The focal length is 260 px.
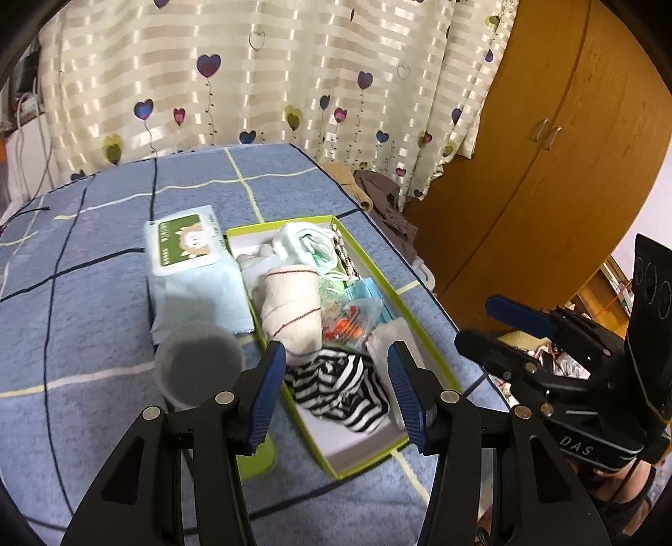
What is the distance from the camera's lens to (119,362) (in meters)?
0.178

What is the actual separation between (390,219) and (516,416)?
2.649 feet

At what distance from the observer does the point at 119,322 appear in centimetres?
20.2

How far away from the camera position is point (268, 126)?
59.0 centimetres

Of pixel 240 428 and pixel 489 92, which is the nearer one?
pixel 240 428

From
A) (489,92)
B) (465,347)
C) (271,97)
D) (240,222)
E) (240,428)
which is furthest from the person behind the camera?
(489,92)

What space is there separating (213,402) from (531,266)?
993mm

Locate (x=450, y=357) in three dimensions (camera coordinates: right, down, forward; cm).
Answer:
(14.3, 9.2, 28.5)

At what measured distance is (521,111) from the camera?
560 mm

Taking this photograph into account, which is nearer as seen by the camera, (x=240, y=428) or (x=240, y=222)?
(x=240, y=428)

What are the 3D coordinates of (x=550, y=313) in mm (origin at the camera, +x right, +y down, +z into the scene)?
(158, 23, 138)

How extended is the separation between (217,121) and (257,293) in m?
0.553

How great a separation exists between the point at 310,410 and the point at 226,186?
1.256 ft

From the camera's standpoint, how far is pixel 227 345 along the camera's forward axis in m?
0.176

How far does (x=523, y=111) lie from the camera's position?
1.816 ft

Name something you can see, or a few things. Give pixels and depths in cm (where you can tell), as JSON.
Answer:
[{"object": "black-and-white striped knit", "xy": [336, 391], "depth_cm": 18.5}, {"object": "cream knit roll", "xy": [290, 307], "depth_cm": 19.5}, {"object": "wardrobe", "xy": [559, 147]}, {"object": "wipes pack", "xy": [193, 269], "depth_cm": 19.3}, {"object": "lime-green box", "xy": [424, 349]}]

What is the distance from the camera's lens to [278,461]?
0.174 meters

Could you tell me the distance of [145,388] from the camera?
17.4 centimetres
